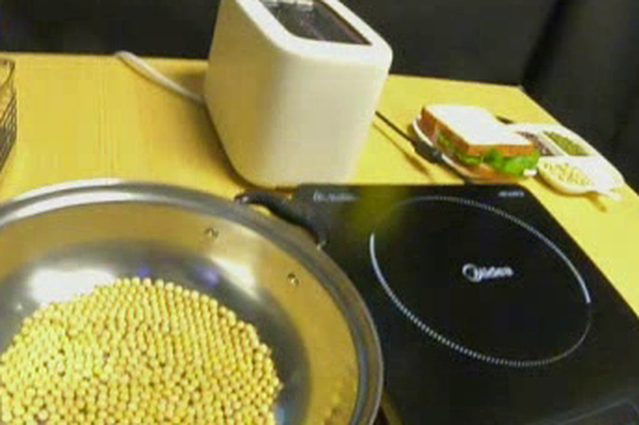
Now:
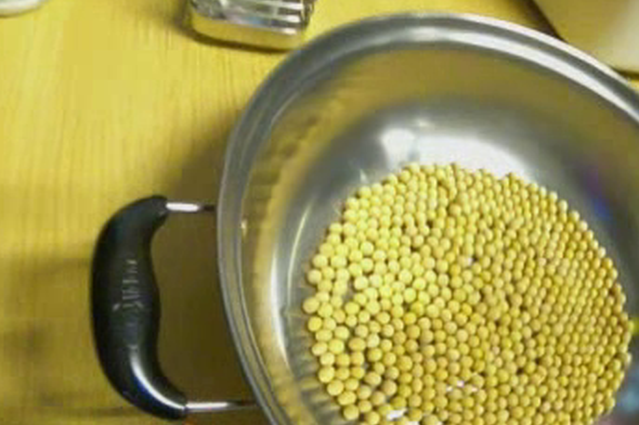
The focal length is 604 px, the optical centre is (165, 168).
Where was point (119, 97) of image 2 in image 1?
out of view
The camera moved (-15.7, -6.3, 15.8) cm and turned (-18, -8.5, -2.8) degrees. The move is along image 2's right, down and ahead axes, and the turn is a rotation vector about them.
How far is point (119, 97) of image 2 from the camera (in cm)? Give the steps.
Match in image 1: out of view, so can't triangulate
Depth by eye ≈ 32.8 cm
